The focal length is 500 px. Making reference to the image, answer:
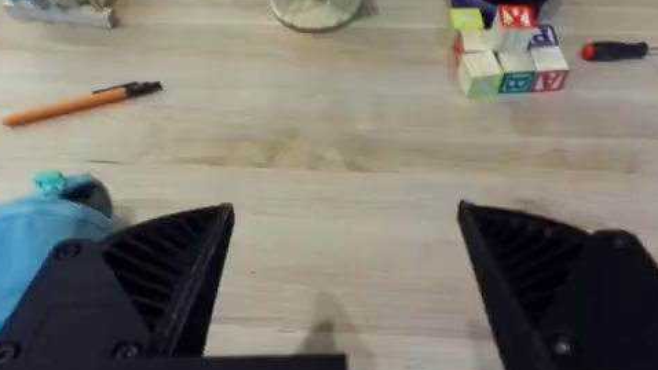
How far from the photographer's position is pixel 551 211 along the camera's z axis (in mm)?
409

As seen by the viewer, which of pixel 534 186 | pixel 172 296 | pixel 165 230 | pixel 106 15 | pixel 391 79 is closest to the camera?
pixel 172 296

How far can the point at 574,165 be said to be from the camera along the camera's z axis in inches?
16.98

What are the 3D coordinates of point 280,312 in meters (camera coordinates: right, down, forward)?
(-0.036, 0.094, 0.376)

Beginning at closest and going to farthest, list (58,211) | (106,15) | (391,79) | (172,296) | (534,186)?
(172,296)
(58,211)
(534,186)
(391,79)
(106,15)

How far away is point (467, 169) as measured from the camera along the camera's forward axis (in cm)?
43.3

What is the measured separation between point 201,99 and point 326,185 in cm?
15.6

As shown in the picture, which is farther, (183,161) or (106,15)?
(106,15)

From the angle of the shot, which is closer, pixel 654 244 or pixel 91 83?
pixel 654 244

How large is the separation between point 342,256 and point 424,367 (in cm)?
10.1

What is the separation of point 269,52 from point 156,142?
147 millimetres

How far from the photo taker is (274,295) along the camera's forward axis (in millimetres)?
383

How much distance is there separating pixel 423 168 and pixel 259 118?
158 mm

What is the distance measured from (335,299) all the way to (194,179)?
0.161m

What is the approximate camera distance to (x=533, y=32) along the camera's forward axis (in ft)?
1.448

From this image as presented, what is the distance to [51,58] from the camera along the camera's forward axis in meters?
0.521

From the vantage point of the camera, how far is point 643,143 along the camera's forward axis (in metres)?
0.440

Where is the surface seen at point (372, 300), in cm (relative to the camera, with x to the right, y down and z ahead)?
(3.2, 8.6, 37.8)

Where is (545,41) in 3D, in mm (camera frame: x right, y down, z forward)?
(205, -136, 468)

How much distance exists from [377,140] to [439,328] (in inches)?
6.73

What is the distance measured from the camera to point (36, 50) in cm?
52.8

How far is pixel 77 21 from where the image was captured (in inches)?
21.44

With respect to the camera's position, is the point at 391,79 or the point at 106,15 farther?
the point at 106,15
